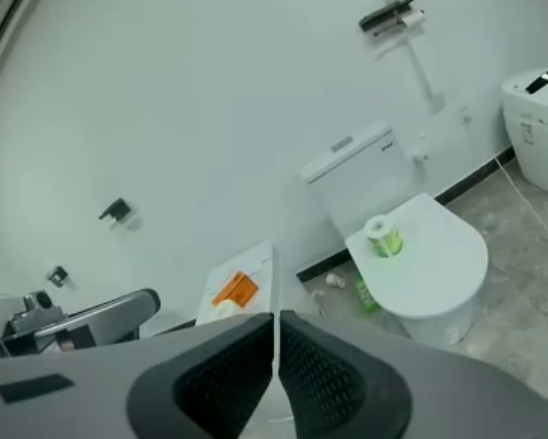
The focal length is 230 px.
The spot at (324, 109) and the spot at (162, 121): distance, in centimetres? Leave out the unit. 78.4
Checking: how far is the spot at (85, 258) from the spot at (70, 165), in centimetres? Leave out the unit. 71.0
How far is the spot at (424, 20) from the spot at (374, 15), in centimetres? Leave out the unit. 30.2
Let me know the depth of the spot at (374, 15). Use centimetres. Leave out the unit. 68.3
